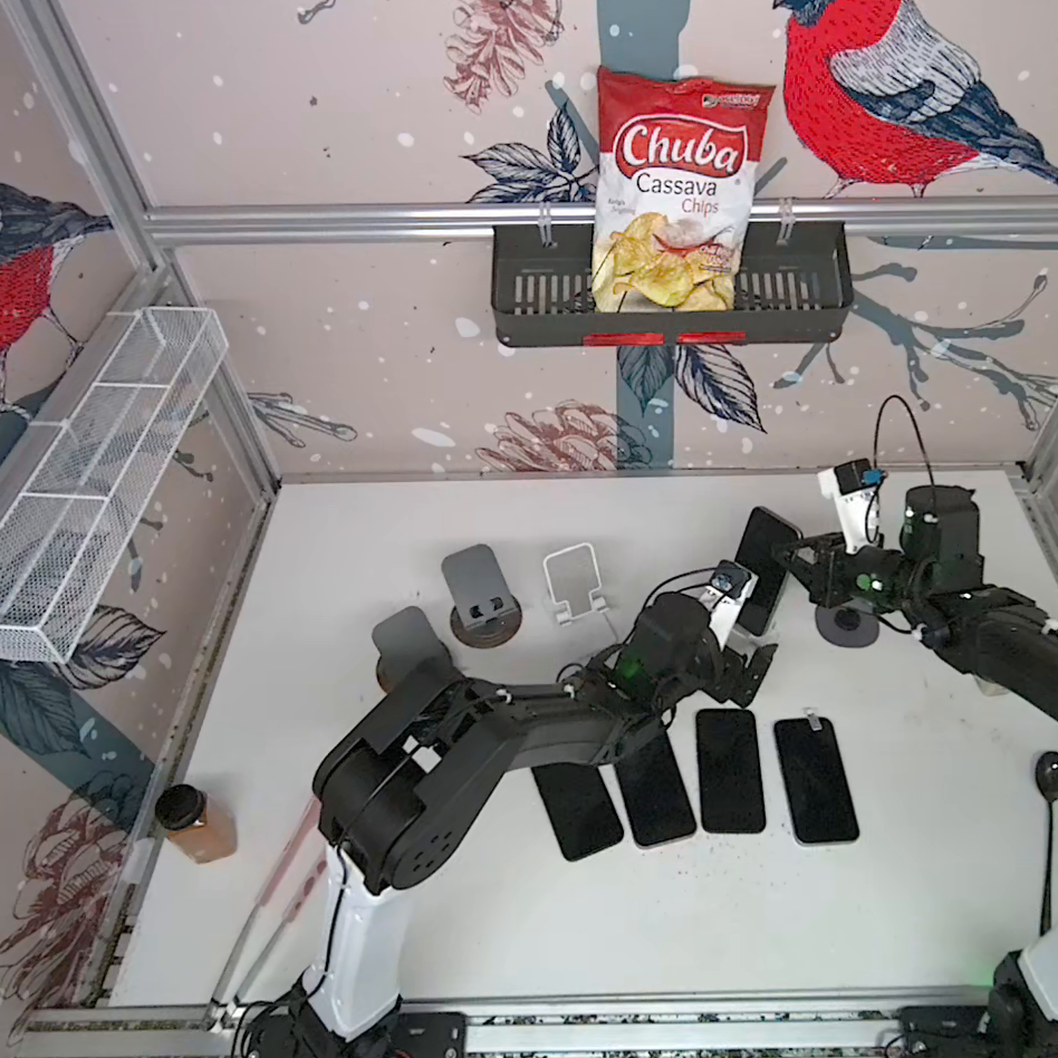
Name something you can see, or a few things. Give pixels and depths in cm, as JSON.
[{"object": "grey round phone stand", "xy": [852, 632], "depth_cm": 105.8}, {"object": "black phone", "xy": [810, 760], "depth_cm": 97.6}, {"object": "purple edged phone on stand", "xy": [657, 807], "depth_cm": 90.2}, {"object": "white wire phone stand", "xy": [573, 576], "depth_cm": 99.7}, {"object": "white wire mesh basket", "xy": [25, 585], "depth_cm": 71.5}, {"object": "red cassava chips bag", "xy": [667, 237], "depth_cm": 88.0}]
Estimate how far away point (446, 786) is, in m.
0.514
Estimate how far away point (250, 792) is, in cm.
92.1
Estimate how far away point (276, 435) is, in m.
1.219
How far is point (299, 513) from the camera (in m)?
1.229
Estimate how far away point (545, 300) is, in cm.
95.2
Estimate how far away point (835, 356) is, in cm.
114.3
